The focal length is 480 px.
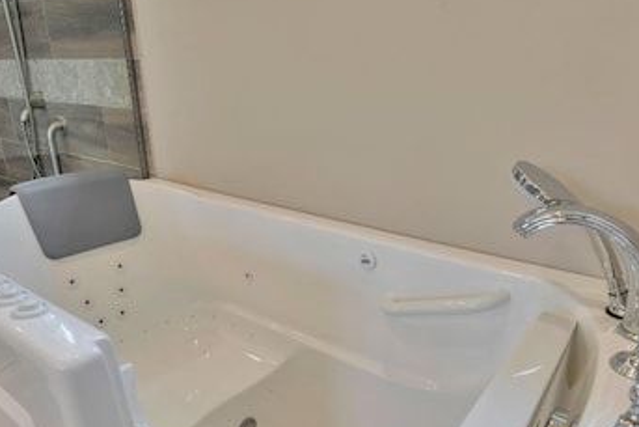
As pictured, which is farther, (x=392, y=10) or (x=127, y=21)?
(x=127, y=21)

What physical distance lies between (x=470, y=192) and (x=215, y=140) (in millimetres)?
802

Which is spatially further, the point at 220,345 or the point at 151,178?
the point at 151,178

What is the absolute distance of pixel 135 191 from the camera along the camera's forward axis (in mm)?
1571

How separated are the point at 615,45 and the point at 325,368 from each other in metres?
0.88

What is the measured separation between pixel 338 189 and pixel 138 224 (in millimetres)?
705

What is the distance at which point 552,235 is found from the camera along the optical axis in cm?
95

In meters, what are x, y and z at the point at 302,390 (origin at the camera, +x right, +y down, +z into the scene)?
(-0.04, 0.46, 1.17)

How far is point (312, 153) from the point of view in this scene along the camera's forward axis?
4.21 ft

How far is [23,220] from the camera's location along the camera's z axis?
1.31m

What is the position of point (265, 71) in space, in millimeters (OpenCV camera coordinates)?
(-143, -358, 1315)

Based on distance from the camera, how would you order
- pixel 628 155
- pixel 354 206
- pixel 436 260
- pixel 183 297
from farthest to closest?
pixel 183 297 > pixel 354 206 > pixel 436 260 > pixel 628 155

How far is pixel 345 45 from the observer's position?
116 centimetres

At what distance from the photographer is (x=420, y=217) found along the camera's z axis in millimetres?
1130

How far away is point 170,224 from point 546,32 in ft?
3.73

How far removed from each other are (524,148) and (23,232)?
4.14 feet

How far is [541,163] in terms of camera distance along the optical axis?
37.1 inches

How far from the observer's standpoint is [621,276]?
657mm

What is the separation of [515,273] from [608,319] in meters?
0.19

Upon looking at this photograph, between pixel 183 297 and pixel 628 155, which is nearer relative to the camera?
pixel 628 155

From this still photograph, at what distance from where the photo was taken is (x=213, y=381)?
110 cm

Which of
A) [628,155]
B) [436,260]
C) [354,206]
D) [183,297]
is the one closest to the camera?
[628,155]

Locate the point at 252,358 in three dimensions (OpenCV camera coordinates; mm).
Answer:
(-176, 383, 1199)
